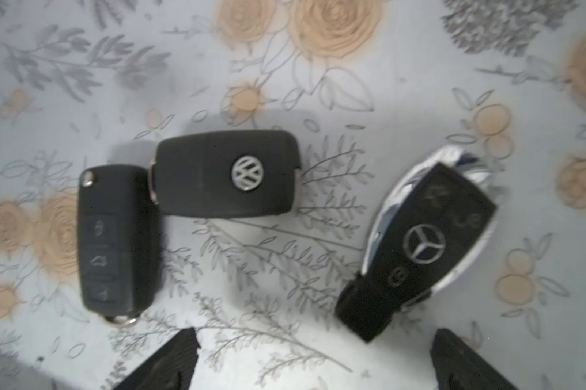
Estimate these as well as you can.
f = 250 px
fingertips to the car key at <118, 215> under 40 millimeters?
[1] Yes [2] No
[2]

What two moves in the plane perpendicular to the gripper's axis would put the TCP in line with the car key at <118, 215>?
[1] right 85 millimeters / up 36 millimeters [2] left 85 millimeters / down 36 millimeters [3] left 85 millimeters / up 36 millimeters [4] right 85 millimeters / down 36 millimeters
[3]

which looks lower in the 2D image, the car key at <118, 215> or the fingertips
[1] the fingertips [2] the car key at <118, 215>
[1]

